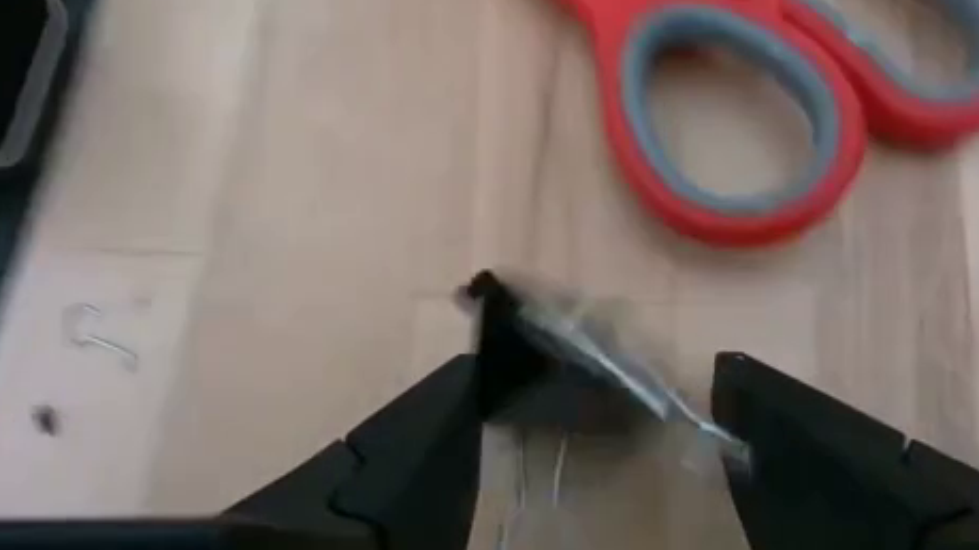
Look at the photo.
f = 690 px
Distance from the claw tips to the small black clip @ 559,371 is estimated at 0.007 meters.
